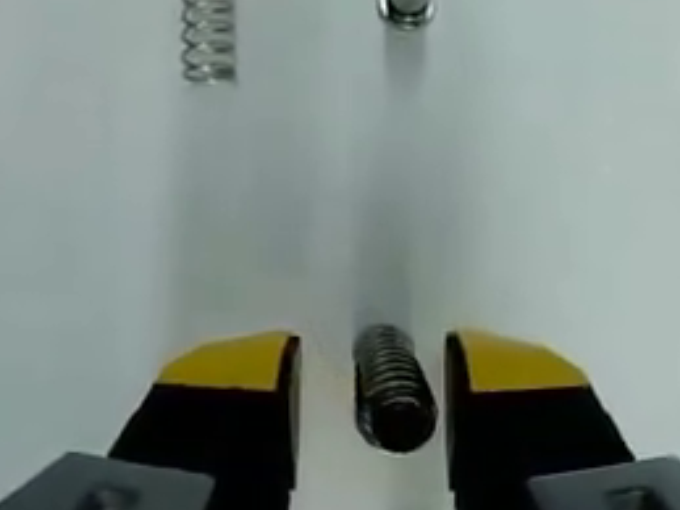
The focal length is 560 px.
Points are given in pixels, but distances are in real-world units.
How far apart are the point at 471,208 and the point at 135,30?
114mm

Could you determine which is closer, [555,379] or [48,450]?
[555,379]

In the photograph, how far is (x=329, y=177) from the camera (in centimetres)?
15.3

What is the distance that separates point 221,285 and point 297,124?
0.05 metres

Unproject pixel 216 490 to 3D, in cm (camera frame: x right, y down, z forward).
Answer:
(-1.7, 3.5, 7.4)

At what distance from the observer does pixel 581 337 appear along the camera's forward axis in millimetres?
155

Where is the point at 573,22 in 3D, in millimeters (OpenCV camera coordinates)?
(73, -68, 150)

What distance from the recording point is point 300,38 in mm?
152

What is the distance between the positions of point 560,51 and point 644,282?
7.7cm

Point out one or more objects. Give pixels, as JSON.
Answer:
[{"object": "upright spring", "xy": [395, 385]}]

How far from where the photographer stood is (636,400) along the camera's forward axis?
156 millimetres

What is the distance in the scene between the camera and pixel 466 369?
9.4 cm

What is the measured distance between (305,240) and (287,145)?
27mm

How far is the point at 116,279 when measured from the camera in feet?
0.51

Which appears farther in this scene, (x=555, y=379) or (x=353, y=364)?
(x=353, y=364)

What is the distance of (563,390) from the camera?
0.08m

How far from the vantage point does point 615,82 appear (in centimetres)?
15.1
